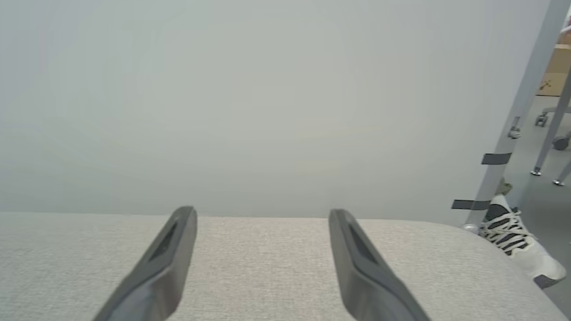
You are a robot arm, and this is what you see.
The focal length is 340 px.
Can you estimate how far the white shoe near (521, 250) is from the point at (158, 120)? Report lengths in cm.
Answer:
79.8
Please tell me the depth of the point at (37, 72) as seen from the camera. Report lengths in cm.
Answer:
54.0
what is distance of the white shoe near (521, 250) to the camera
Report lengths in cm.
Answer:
74.8
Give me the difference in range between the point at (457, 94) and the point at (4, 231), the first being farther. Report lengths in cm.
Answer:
17.4
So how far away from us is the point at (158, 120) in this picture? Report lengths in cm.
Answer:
57.4
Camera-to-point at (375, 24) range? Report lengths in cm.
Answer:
50.1
